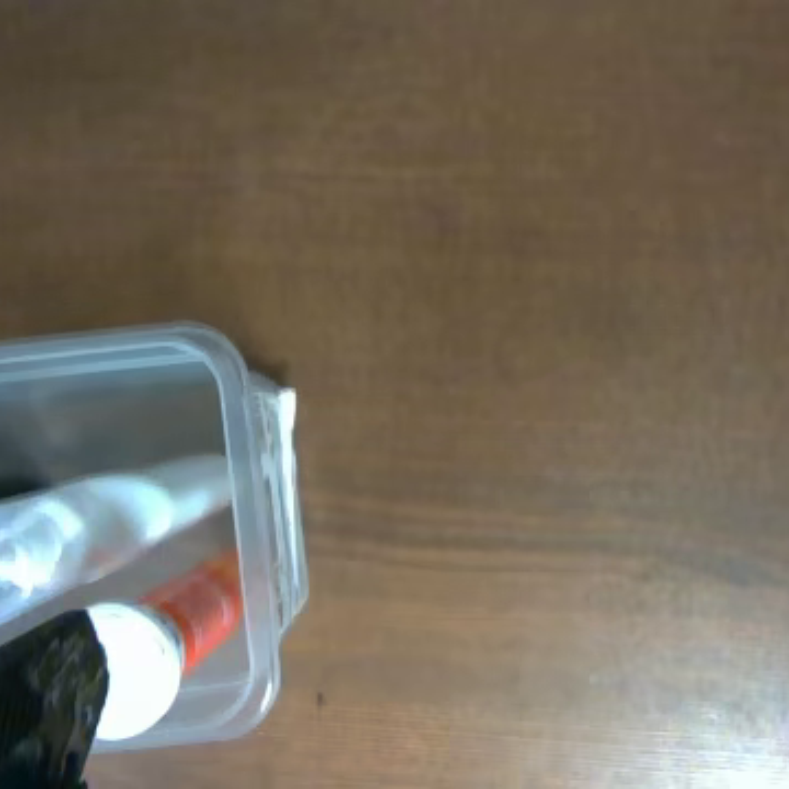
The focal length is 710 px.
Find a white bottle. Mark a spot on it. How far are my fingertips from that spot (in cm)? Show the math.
Where the fingertips would meet: at (441, 653), depth ≈ 9.5 cm
White bottle: at (38, 544), depth ≈ 20.3 cm
Ahead = object depth - fingertip depth = 20.3 - 9.5 = 10.8 cm
Right of the fingertips ≈ -11.6 cm
Down from the fingertips ≈ 0.9 cm
Total distance = sqrt(ahead^2 + right^2 + down^2) = sqrt(10.8^2 + (-11.6)^2 + 0.9^2) = 15.9 cm
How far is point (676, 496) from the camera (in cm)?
32.0
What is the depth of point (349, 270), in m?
0.33
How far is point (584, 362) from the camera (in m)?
0.32
